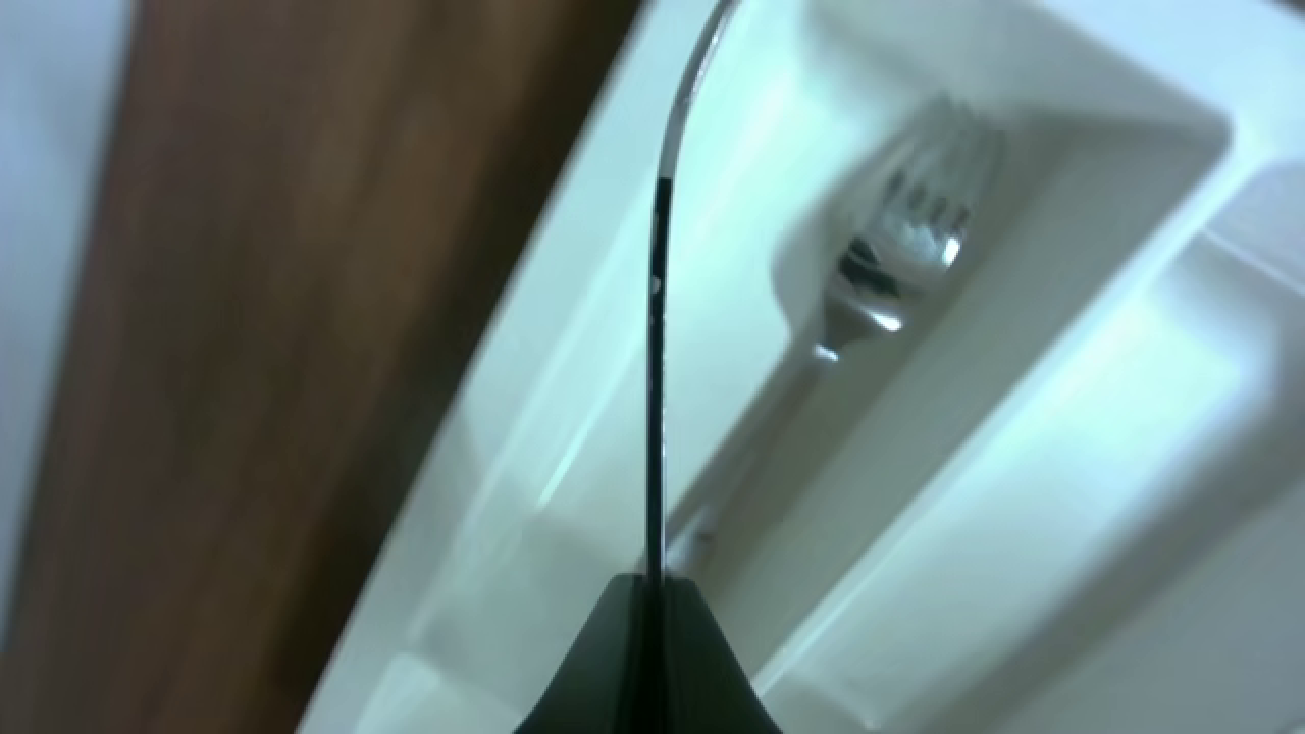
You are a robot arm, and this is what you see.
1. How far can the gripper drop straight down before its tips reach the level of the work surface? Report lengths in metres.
0.128 m
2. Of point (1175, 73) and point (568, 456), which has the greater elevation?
Point (1175, 73)
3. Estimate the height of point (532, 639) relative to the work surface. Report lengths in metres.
0.024 m
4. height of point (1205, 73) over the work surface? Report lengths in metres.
0.047 m
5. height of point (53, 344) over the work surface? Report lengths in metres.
0.000 m
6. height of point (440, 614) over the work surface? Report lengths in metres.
0.037 m
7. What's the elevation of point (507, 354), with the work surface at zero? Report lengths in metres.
0.050 m
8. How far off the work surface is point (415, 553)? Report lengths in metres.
0.049 m
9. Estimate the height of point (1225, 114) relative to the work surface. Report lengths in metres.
0.047 m
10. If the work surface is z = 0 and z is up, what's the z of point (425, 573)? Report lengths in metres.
0.049 m
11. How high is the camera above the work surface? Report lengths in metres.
0.205 m
